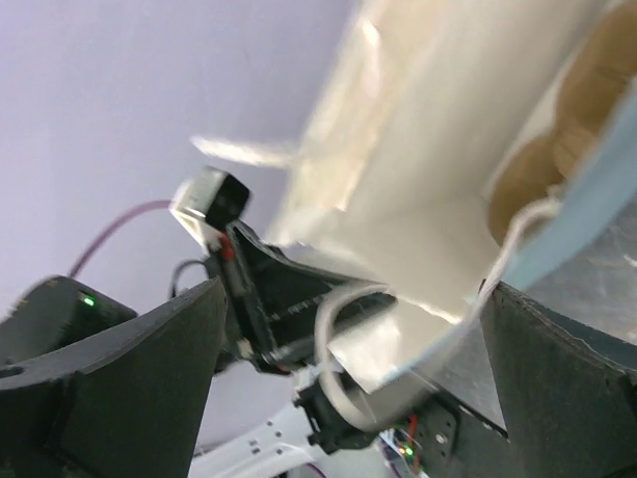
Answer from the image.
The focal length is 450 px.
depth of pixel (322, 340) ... 10.9 in
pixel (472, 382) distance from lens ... 19.7 in
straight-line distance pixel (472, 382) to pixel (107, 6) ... 25.9 in
